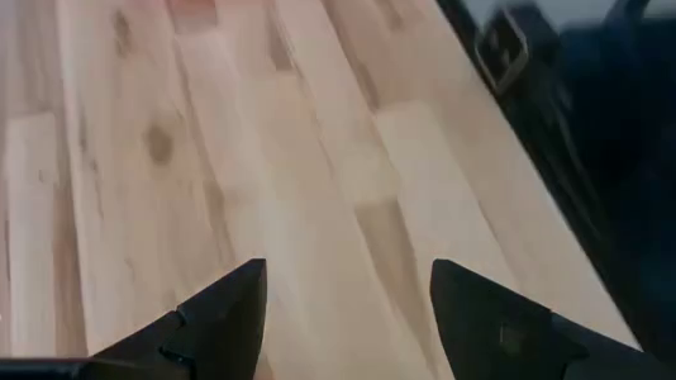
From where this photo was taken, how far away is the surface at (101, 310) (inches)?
10.0 in

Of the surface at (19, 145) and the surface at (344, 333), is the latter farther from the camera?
no

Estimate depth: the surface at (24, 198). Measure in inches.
11.2 in

